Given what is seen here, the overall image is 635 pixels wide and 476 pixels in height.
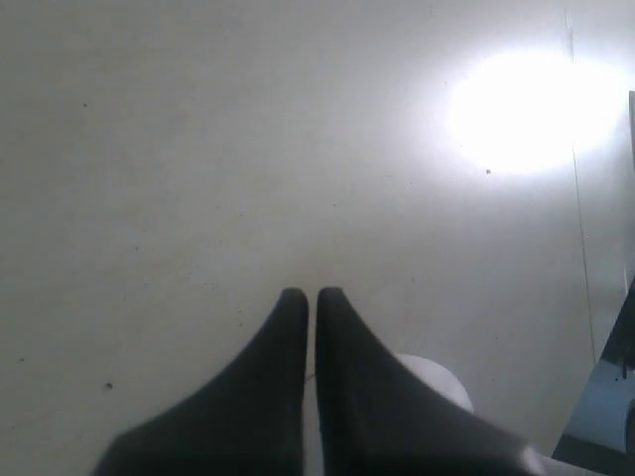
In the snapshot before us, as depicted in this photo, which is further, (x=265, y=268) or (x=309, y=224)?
(x=309, y=224)

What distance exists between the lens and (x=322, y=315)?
102 mm

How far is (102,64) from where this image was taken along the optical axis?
21.0cm

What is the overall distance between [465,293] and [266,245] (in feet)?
0.829

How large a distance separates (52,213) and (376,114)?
0.235 m

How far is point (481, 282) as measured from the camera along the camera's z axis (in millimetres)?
482

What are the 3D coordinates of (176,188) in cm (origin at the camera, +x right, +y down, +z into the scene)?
(-6.7, -1.3, 23.4)

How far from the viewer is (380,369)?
0.079 m

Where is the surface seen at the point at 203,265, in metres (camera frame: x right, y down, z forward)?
(-0.056, 0.025, 0.244)

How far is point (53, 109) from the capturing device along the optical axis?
19.4 cm

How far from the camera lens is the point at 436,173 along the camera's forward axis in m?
0.422

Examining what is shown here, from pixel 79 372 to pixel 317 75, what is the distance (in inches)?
8.43

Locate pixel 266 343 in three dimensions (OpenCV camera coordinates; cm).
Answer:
(-0.9, 2.3, 8.7)

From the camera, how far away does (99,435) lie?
20.4 centimetres

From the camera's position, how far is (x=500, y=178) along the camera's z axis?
1.731ft

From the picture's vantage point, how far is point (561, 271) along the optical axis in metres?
0.673

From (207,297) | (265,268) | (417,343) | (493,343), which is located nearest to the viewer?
(207,297)

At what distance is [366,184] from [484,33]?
270mm

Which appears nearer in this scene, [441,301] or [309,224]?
[309,224]

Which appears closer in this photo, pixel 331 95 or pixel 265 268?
pixel 265 268

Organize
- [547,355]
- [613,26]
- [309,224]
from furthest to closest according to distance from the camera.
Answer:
[613,26], [547,355], [309,224]

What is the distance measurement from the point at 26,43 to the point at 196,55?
0.078 metres

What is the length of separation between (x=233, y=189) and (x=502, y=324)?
37.4 centimetres
